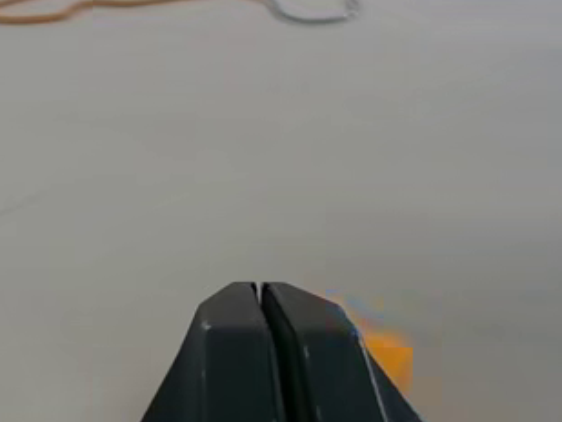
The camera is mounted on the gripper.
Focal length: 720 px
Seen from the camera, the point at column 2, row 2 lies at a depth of 48.0 cm.
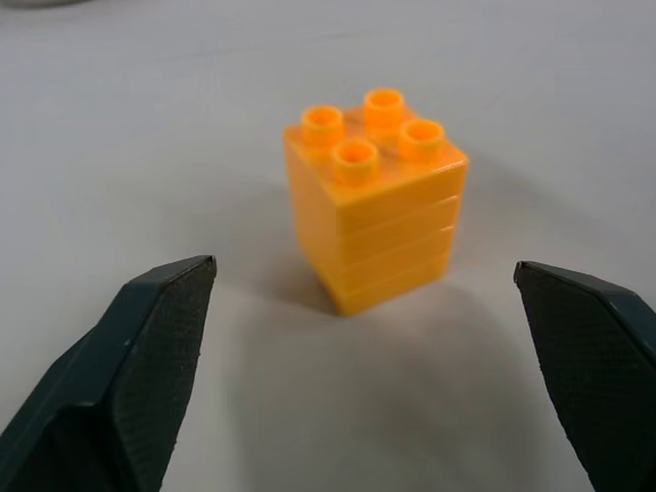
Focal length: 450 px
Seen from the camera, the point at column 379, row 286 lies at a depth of 12.3 cm.
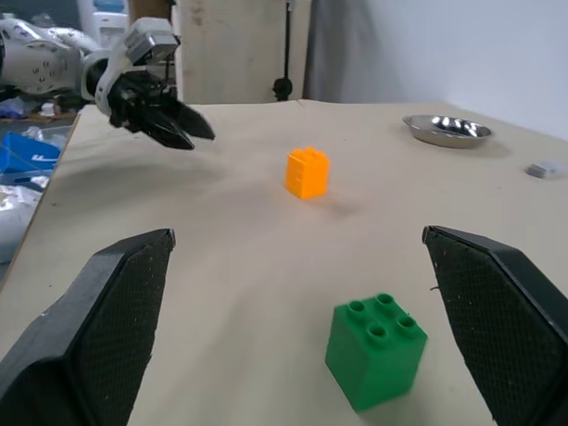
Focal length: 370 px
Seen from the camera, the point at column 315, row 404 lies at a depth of 17.4 cm.
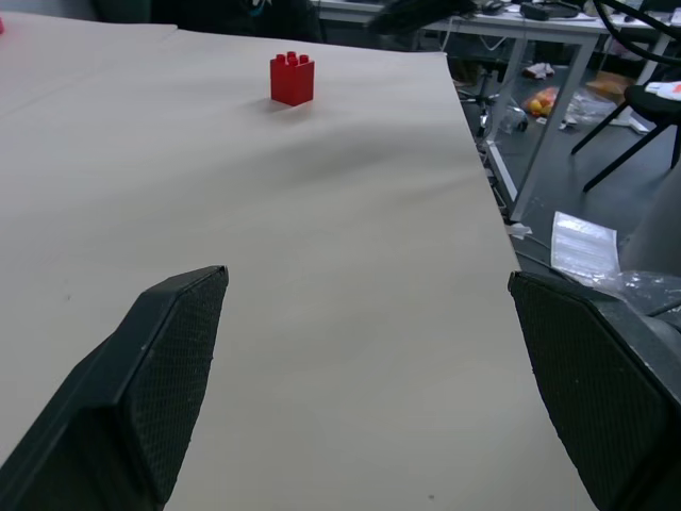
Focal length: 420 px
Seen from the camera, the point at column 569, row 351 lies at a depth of 7.7 cm.
